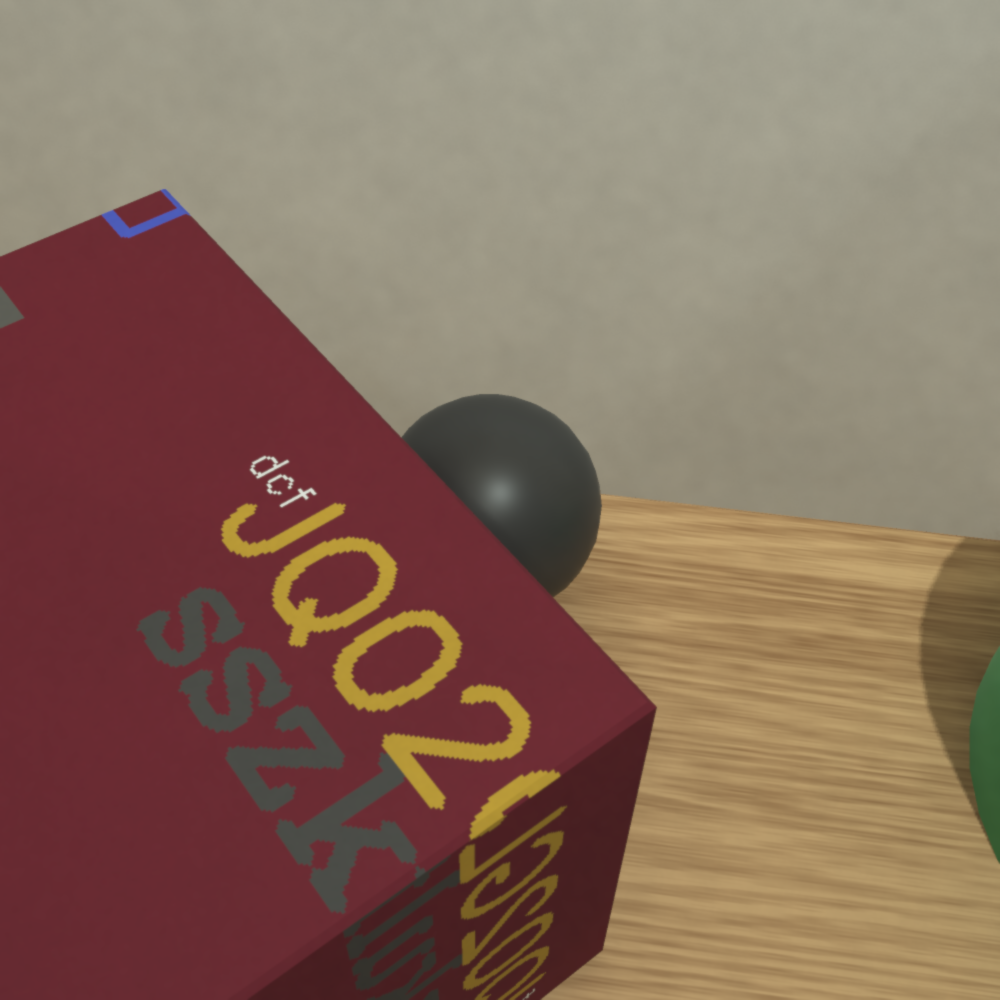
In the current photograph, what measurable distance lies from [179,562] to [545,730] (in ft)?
0.15

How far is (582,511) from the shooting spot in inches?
8.36

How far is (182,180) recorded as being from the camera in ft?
2.12

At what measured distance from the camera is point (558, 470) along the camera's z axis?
0.686 ft

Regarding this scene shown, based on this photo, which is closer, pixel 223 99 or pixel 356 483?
pixel 356 483

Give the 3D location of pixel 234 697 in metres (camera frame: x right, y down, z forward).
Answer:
(-0.028, 0.021, 0.134)

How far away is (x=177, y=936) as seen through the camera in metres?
0.12

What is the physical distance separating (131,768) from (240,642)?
1.8cm

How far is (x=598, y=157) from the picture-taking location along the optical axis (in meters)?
0.60

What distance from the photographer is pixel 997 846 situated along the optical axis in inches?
8.05

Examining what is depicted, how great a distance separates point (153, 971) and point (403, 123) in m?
0.54

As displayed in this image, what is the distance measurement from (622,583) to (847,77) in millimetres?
393

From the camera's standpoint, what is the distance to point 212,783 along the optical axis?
5.04 inches

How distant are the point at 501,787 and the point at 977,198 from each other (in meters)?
0.54

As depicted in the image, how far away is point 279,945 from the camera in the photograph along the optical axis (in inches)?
4.64

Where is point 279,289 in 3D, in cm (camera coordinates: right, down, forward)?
(-12.2, -11.7, 69.8)

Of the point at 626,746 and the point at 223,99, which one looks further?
the point at 223,99

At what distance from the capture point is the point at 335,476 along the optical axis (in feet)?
0.50

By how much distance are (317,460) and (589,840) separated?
0.187 ft

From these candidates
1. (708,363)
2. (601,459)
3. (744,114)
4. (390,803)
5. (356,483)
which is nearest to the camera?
(390,803)

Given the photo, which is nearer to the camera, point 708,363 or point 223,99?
point 223,99

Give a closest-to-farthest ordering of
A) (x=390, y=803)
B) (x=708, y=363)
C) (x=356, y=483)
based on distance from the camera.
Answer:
(x=390, y=803)
(x=356, y=483)
(x=708, y=363)

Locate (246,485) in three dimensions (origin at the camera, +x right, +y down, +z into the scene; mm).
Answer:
(-31, -2, 152)
